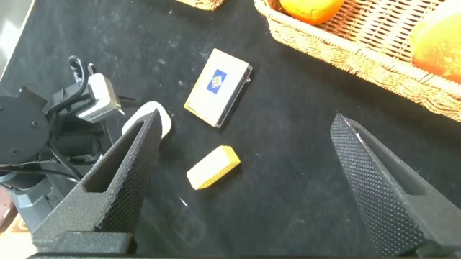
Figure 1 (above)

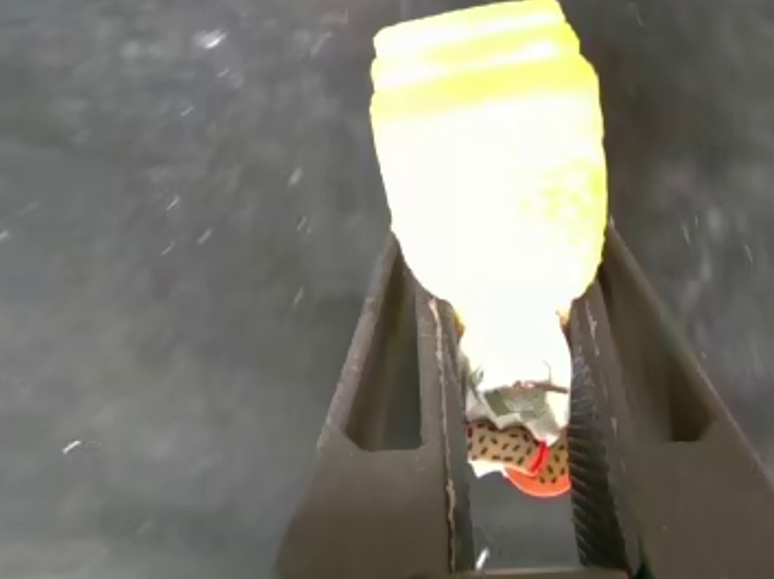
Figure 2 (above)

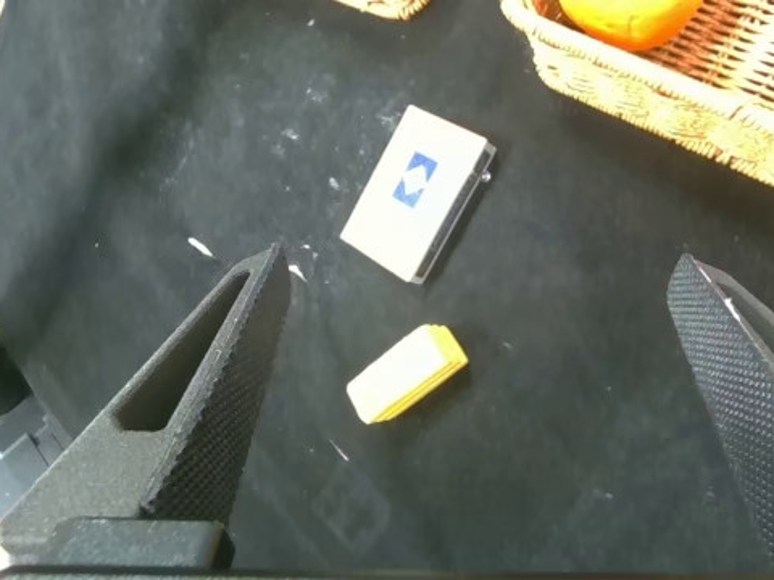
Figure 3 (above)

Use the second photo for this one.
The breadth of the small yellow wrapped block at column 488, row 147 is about 27 mm.
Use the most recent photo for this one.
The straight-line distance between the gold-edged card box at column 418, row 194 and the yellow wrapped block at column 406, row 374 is 112 mm.
